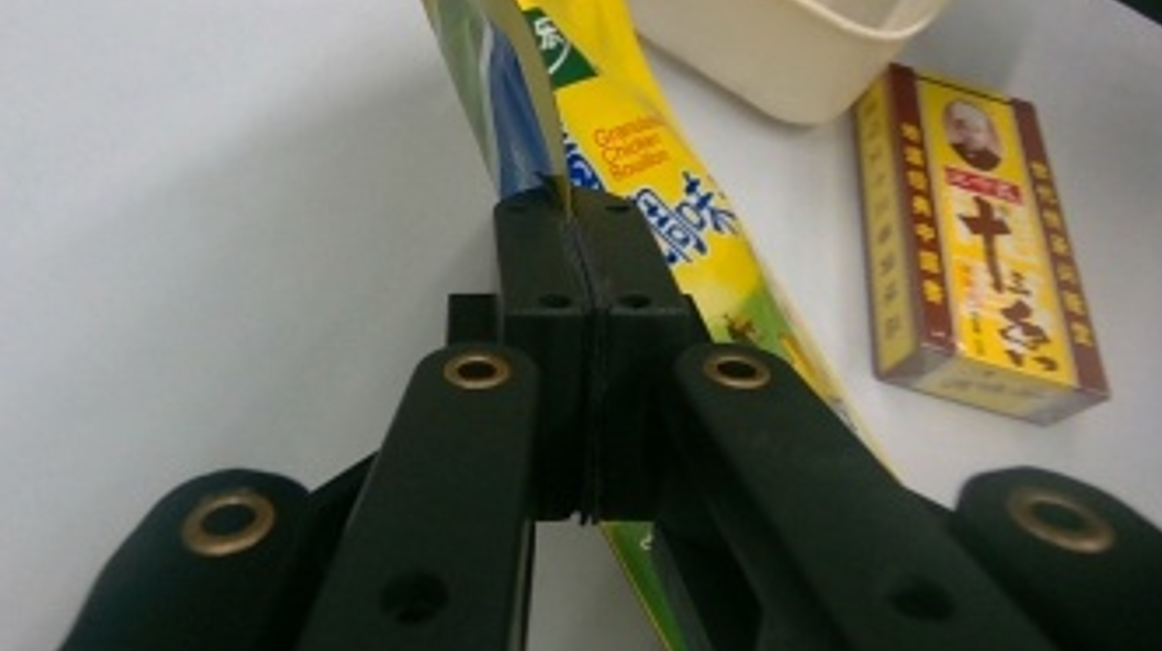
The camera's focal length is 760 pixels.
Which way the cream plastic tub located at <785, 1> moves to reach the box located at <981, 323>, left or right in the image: right.
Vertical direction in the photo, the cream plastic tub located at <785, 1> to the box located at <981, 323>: down.
